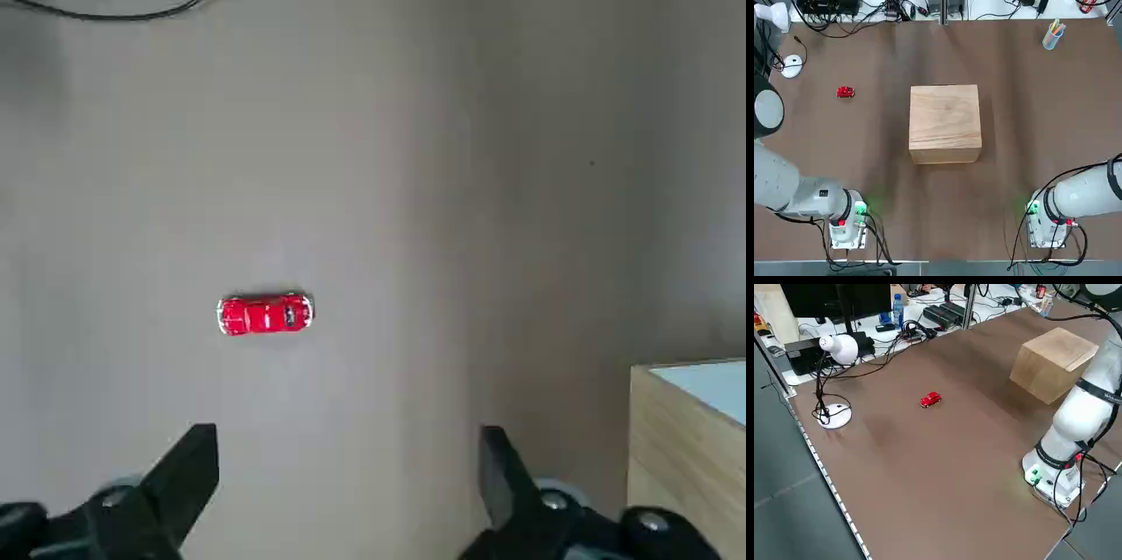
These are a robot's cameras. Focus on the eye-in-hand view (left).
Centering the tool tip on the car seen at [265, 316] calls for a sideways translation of 0.130 metres to the left.
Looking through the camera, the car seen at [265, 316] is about 0.544 metres away.
